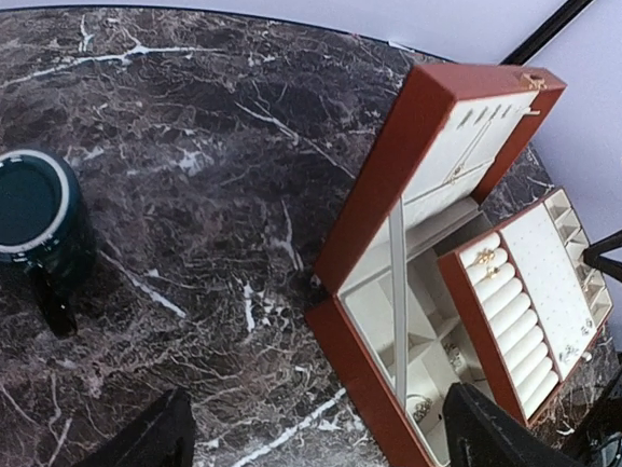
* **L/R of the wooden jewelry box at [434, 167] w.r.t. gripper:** right
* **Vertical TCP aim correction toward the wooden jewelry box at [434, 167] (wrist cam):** up
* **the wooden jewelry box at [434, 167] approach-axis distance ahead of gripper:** 18 centimeters
